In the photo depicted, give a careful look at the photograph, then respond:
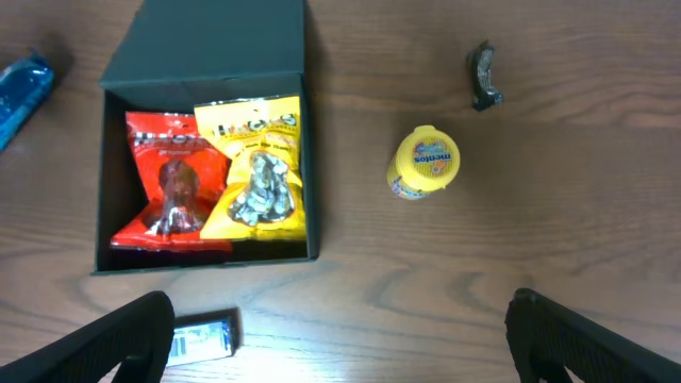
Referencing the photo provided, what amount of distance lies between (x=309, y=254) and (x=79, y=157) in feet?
1.017

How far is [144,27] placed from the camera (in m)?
0.388

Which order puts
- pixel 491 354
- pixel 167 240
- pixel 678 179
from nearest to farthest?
pixel 167 240
pixel 491 354
pixel 678 179

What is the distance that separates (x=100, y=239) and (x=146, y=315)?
0.282 m

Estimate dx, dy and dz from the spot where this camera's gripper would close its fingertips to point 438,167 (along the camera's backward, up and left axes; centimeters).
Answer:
(-21.1, 5.4, -9.0)

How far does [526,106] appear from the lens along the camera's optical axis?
41.3 cm

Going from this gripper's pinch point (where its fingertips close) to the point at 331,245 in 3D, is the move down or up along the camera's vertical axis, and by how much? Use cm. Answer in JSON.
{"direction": "down", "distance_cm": 2.7}

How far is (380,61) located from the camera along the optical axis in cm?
42.4

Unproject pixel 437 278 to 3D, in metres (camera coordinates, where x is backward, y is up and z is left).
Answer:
(-0.379, -0.097, -0.111)

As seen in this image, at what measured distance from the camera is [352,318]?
0.372m

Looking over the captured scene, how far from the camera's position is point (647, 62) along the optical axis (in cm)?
42.3

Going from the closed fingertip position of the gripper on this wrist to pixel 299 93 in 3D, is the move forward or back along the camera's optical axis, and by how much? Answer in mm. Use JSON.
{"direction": "forward", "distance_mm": 238}

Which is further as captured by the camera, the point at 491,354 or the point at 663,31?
the point at 663,31

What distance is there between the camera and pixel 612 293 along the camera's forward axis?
1.232ft

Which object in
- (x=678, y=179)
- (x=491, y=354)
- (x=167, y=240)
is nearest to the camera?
(x=167, y=240)

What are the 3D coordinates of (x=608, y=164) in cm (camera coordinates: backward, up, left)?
(-40.1, 3.0, -31.7)

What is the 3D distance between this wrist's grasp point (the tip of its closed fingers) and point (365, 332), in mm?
301

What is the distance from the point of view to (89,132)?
0.408 m

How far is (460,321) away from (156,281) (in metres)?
0.334

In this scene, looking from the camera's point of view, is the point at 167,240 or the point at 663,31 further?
the point at 663,31

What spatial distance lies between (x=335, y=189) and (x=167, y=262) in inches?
7.44

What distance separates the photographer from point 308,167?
1.135 ft

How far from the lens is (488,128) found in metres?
0.409

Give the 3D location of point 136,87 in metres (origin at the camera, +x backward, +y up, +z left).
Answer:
(-0.338, 0.101, 0.198)

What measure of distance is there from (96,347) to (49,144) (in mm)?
456

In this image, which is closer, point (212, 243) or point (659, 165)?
point (212, 243)

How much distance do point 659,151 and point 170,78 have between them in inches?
21.62
